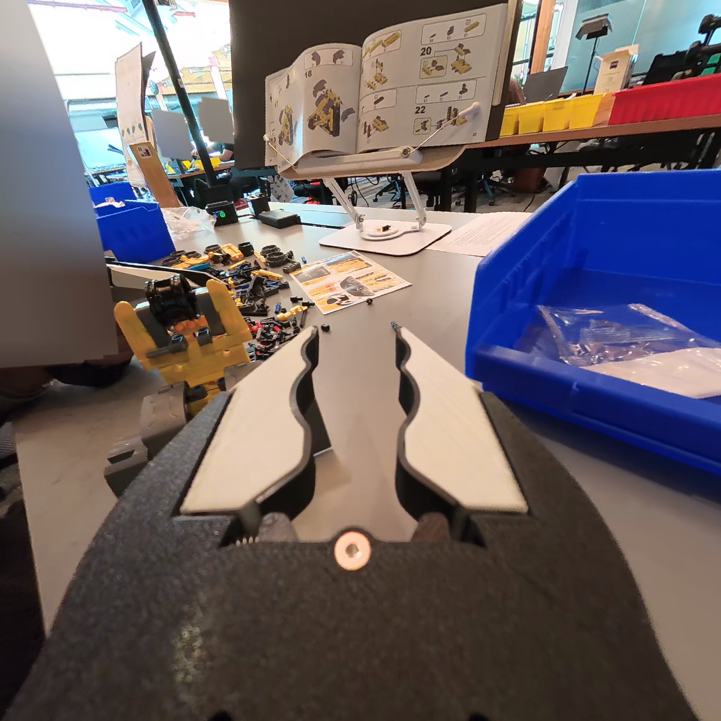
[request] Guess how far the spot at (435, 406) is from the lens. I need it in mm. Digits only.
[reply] 89
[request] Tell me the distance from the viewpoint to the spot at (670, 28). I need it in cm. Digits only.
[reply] 387.1
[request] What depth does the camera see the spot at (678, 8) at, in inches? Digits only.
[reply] 149.6
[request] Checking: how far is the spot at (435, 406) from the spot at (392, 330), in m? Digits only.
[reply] 0.243
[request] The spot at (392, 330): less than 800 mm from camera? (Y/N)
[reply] Y
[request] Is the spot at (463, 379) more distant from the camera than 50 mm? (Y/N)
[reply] Y
